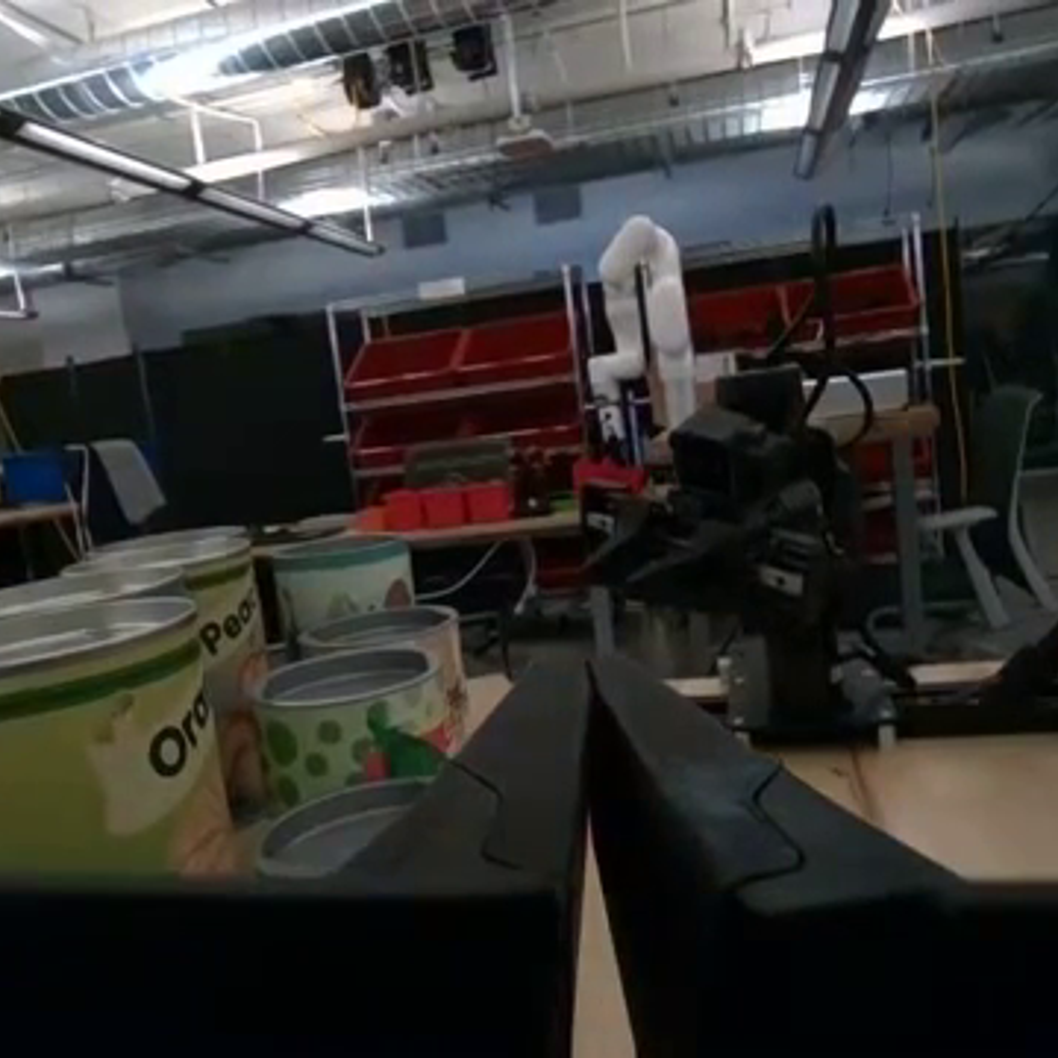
[request] Suppose a toy car drives from the tuna can seen at (342,574) straight to the photo's left side. Does it have to cross the middle of the photo?
[reply] no
[request] Which way should the camera pan to push the tall can seen at (210,559) further from the centre of the view, left or right?
[reply] right
[request] In an unaltered print of this photo, which half, left or right, should you tell a friend to check for the tall can seen at (210,559)?
[reply] left
